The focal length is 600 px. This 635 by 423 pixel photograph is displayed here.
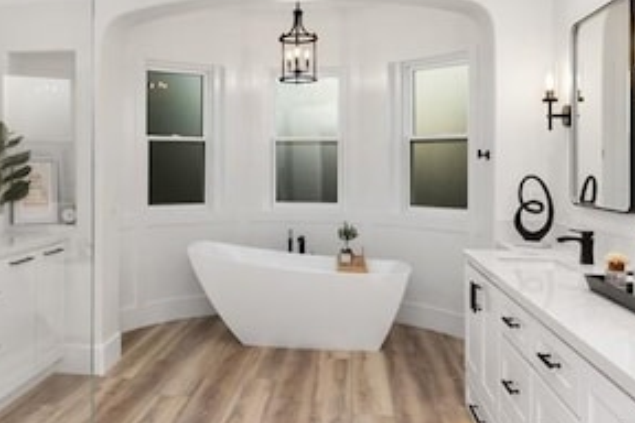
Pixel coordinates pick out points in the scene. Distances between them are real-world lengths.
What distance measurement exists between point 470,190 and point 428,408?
180cm

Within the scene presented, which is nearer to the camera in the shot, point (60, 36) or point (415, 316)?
point (60, 36)

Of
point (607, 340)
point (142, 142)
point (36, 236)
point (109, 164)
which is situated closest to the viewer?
point (607, 340)

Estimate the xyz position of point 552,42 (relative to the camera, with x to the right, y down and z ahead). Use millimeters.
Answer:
(1391, -1041, 3771)

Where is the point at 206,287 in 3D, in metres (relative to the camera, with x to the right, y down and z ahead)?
(-0.88, 0.56, 4.54)

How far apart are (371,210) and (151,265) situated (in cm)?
201

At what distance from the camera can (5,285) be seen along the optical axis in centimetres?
264

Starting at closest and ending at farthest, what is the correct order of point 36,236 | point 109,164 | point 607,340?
1. point 607,340
2. point 36,236
3. point 109,164

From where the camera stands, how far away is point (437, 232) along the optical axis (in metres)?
5.17

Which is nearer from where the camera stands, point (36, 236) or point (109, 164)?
point (36, 236)

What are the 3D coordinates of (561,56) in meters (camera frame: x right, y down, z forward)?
(1.38, -0.92, 3.61)

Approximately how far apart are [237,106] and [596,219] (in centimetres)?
321

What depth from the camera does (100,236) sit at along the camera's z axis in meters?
3.89

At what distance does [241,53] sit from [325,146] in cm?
116

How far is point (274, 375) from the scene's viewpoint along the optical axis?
397cm

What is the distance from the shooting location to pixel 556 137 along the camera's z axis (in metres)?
3.73

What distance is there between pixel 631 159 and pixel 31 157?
8.86ft

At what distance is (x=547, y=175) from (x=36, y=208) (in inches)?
116

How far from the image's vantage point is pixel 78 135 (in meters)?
3.02

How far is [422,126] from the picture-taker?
208 inches

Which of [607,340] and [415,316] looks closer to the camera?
[607,340]

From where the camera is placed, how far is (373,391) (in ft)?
12.4

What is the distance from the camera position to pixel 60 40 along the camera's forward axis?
2.83 metres
